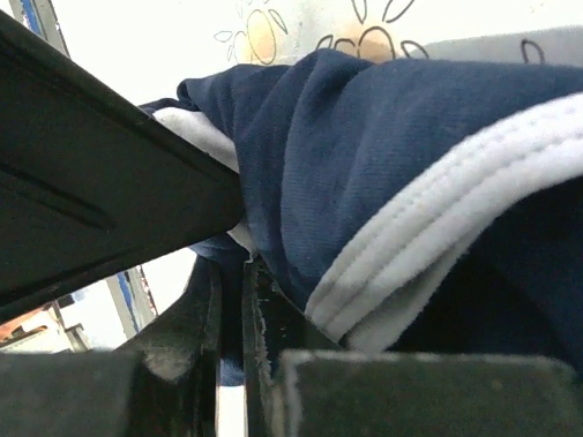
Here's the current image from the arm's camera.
Q: Need depth of the point at (264, 19) from the camera. (Unit: centimetres)
A: Approximately 11.3 centimetres.
Q: Between the point at (365, 397) and the point at (333, 110), which is further from where the shot was taken?
A: The point at (333, 110), it's more distant.
Q: Figure out whether the point at (483, 221) or the point at (1, 416) is nearer the camera.
A: The point at (1, 416) is nearer.
Q: Estimate depth: the point at (34, 70). (Unit: centimetres)
A: Somewhere near 8.1 centimetres.
Q: From where this photo was taken, how far away is the point at (574, 49) (centimetres)?
A: The point at (574, 49) sits about 6.5 centimetres away.
Q: I need the actual distance from the point at (483, 221) to the point at (34, 70), not the on-screen one. (Unit: centimetres)
A: Around 7.5 centimetres.
